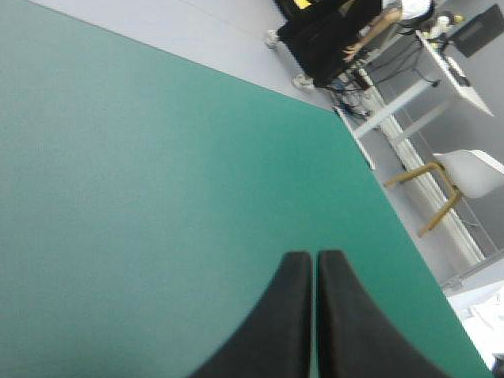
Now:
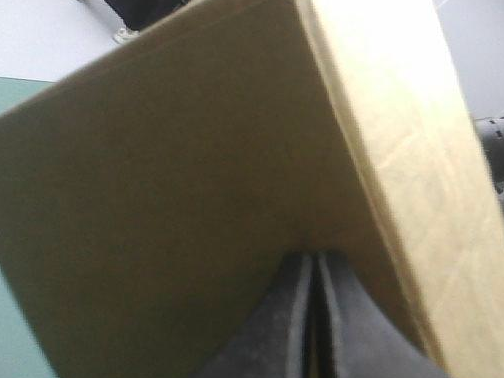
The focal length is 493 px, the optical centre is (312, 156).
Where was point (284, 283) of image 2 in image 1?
on the gripper
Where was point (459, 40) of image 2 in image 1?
out of view
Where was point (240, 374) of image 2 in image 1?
on the gripper
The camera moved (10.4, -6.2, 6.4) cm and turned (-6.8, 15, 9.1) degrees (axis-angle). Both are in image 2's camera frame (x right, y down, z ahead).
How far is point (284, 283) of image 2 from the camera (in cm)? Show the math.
Match in image 1: it moves with the camera, so can't triangulate
Estimated depth: about 9.8 cm
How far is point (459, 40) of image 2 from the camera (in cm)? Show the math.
Match in image 1: out of view, so can't triangulate
Estimated depth: about 283.9 cm
